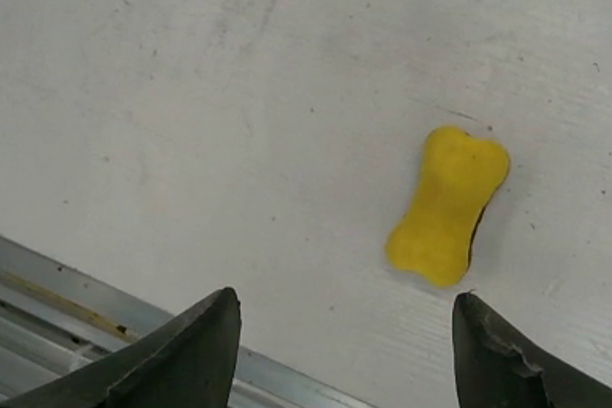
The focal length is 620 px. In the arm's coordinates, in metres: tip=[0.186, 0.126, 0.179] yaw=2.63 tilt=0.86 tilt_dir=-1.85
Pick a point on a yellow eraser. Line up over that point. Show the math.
Yellow eraser: pixel (446, 207)
Going straight down, the gripper lands at: (438, 252)
Offset right in the picture ~ 0.004 m
Offset up in the picture ~ 0.021 m
Picture right, in the arm's axes = (cos(yaw), sin(yaw)) = (cos(2.63), sin(2.63)) = (-0.872, 0.490)
Picture up, in the arm's axes = (-sin(yaw), cos(yaw)) = (-0.490, -0.872)
Move = offset right * picture right + offset up * picture up = 0.004 * (-0.872, 0.490) + 0.021 * (-0.490, -0.872) = (-0.014, -0.016) m
New position = tip + move = (0.186, 0.126) + (-0.014, -0.016) = (0.172, 0.110) m
Distance to move = sqrt((-0.014)**2 + (-0.016)**2) = 0.021 m
Lined up to begin with (within 0.02 m)? 0.021 >= 0.02, so no
